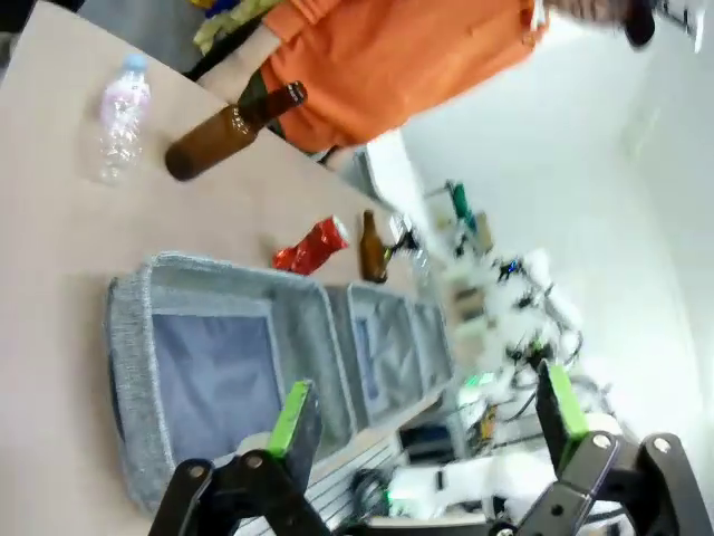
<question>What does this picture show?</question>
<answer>It shows a robot gripper's view of a table with drink containers and grey fabric bins, with a person standing nearby.</answer>
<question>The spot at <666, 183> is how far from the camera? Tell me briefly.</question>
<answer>It's about 2.556 metres away.</answer>
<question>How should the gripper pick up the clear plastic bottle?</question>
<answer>Grip it gently around the middle, since thin plastic crushes easily.</answer>
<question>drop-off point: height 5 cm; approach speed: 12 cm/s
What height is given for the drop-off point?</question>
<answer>5 cm</answer>
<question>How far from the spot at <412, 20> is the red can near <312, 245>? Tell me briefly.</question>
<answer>0.437 metres</answer>
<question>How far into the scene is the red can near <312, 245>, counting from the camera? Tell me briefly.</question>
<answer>I'd estimate 0.568 metres.</answer>
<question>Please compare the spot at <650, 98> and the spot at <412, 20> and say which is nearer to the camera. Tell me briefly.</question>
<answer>Closer: the spot at <412, 20></answer>
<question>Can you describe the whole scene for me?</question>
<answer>A gripper with green-tipped fingers reaches over a light-coloured table holding bottles, a crumpled can and grey fabric bins. A person in an orange top stands on the far side of the table. The background is a bright, blurry room with robot equipment and cables.</answer>
